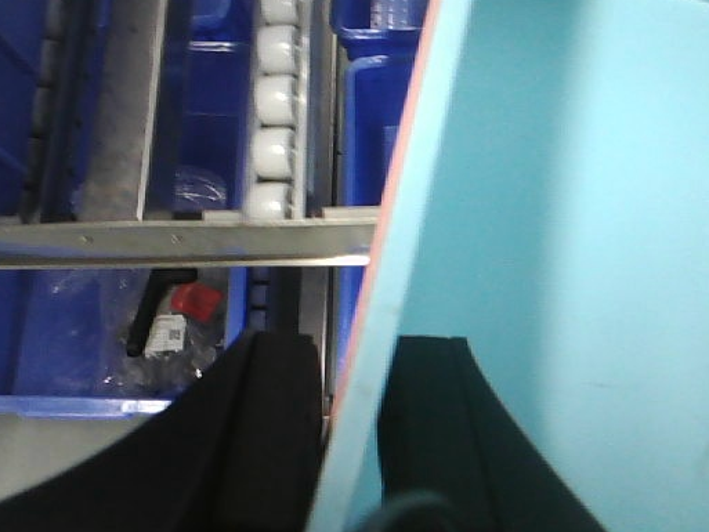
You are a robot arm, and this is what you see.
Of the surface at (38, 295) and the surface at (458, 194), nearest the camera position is the surface at (458, 194).
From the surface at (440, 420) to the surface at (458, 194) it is 126 millimeters.
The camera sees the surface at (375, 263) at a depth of 113 millimeters.
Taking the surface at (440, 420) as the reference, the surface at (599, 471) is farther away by 90 millimeters.
